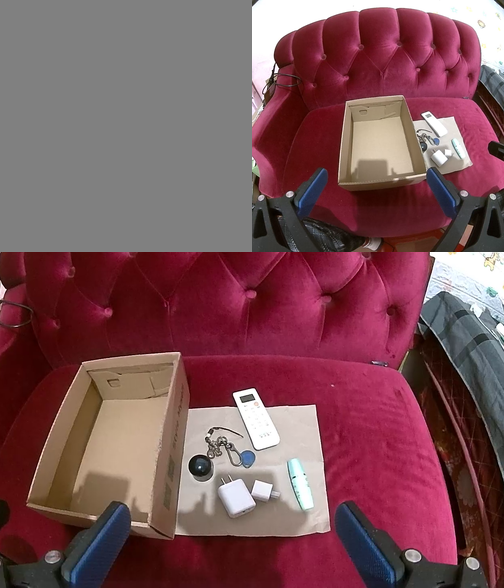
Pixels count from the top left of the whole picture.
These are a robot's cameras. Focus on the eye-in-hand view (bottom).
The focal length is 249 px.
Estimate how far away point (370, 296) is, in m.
0.456
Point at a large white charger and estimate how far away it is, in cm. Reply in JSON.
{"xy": [234, 499], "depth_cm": 36.5}
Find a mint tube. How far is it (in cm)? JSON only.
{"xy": [300, 489], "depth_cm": 38.2}
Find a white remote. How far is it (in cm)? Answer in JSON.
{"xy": [256, 419], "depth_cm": 44.7}
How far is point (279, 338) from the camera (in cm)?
55.9
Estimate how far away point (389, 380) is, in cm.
53.4
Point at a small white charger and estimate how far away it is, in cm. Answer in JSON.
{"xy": [264, 490], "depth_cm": 37.6}
